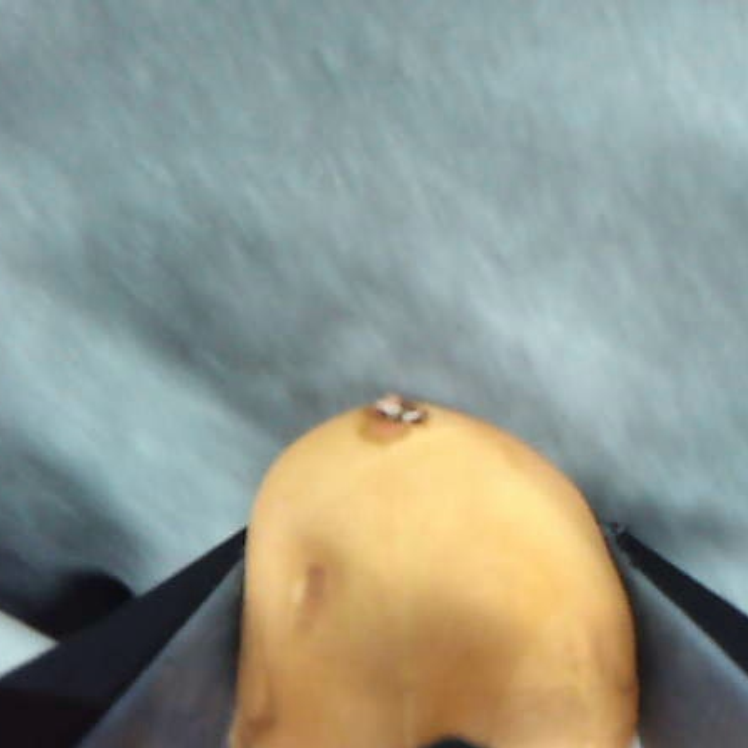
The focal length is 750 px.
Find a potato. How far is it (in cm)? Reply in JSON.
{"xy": [435, 598], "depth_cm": 9.0}
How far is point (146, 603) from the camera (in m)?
0.099
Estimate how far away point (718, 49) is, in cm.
9.8
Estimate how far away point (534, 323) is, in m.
0.123
